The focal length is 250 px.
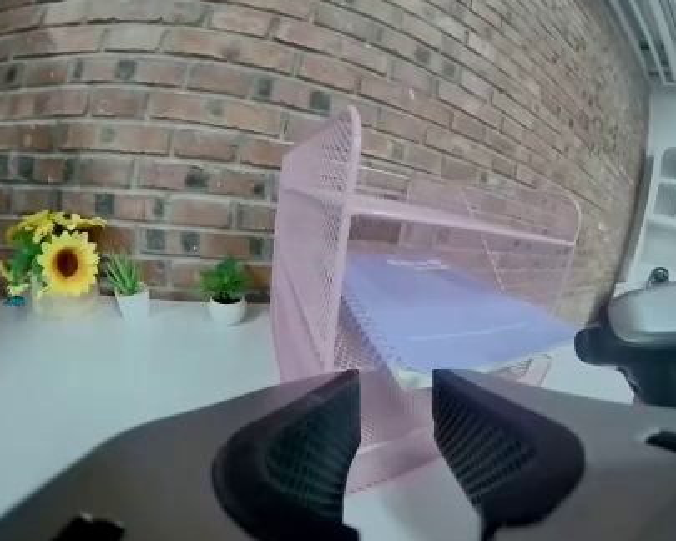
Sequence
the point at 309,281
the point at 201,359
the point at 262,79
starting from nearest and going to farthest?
the point at 309,281 → the point at 201,359 → the point at 262,79

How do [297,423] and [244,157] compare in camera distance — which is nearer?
[297,423]

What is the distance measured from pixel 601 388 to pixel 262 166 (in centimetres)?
74.8

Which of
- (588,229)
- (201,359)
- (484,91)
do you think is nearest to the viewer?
(201,359)

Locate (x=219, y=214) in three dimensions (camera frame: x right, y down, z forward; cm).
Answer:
(-21.5, -9.7, 44.0)

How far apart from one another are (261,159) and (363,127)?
0.20 meters

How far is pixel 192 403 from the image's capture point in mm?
265

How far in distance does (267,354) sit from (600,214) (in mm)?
1631

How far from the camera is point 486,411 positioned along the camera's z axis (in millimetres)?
69

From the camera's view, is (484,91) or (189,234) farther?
(484,91)

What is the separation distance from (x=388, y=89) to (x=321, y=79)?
14.0cm

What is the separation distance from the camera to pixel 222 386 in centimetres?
29.7

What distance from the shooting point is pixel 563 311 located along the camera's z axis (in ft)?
3.33

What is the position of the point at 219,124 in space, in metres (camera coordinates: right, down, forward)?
(-0.212, -0.243, 0.385)

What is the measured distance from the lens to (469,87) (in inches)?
18.49

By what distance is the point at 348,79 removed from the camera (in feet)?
1.34

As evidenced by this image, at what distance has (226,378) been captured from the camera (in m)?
0.31

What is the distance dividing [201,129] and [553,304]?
560 millimetres

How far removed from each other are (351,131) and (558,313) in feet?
4.83

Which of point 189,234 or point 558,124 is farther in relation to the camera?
point 558,124

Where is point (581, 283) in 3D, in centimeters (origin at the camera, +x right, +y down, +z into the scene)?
(135.4, 10.2, 101.4)

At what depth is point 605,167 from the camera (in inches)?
30.51

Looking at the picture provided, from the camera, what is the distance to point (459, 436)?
0.09 m
